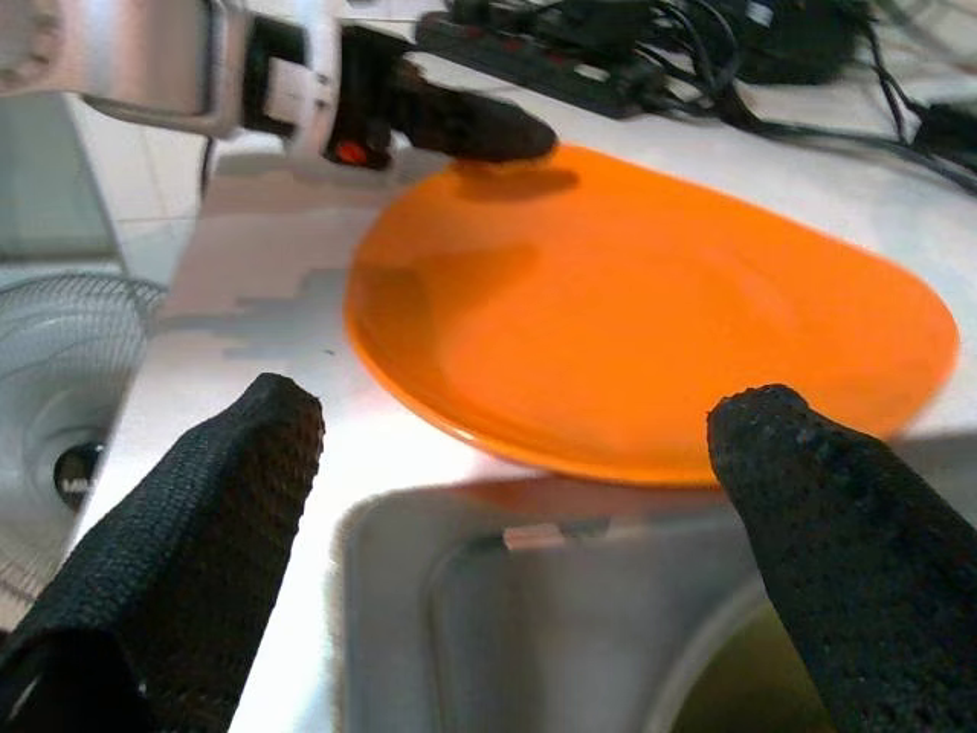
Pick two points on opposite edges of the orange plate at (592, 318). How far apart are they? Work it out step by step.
Physical size: about 20.4 cm
Endpoints: (362, 243), (906, 421)
Size in pixels = sqrt((906 - 362)^2 + (421 - 243)^2) = 572 px
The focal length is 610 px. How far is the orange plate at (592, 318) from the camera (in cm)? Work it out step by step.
Depth = focal length * physical size / size in pixels = 610 * 20.4 / 572 = 21.8 cm
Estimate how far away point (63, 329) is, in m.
0.68
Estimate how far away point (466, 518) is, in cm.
16.3
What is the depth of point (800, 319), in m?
0.25
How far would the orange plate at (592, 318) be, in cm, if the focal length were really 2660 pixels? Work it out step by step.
Depth = focal length * physical size / size in pixels = 2660 * 20.4 / 572 = 94.9 cm
